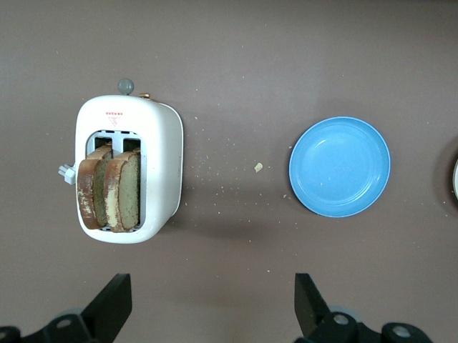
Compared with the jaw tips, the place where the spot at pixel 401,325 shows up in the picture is lower.
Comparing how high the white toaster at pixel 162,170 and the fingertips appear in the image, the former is higher.
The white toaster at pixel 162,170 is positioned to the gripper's left.
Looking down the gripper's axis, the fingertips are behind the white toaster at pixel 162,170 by 25.2 cm.
